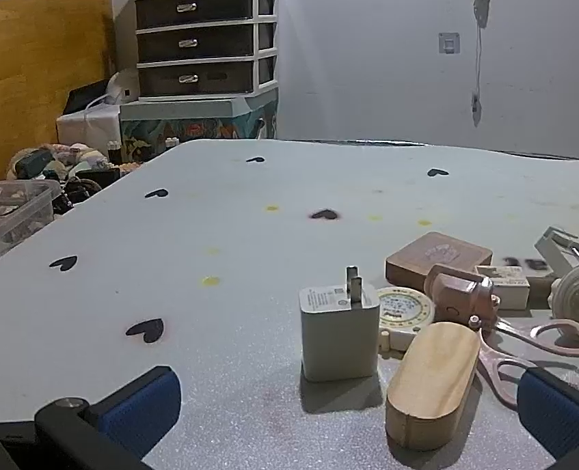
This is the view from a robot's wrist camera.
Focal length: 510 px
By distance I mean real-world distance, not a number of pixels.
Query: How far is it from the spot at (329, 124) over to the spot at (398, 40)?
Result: 1.0 ft
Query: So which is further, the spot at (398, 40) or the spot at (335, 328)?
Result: The spot at (398, 40)
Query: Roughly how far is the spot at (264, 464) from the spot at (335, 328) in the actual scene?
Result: 0.3 ft
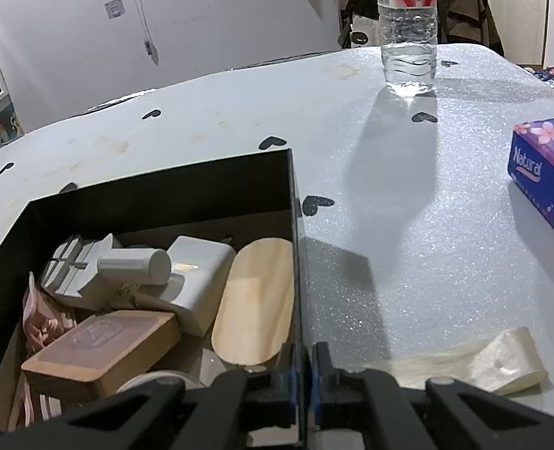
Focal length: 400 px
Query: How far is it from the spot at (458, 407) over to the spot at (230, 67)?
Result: 4.1 ft
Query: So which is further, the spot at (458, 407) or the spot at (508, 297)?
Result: The spot at (508, 297)
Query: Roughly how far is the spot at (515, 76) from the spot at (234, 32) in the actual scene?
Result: 2.9 ft
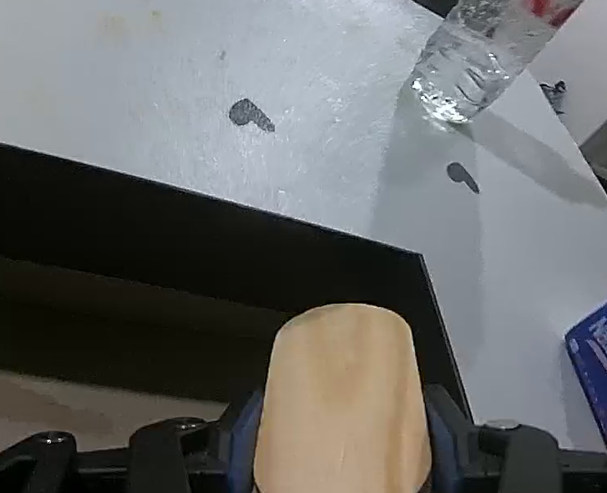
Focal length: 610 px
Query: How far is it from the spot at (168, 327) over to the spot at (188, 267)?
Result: 0.1 ft
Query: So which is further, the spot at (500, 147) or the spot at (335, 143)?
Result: The spot at (500, 147)
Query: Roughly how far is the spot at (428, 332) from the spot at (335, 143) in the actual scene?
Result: 0.6 ft
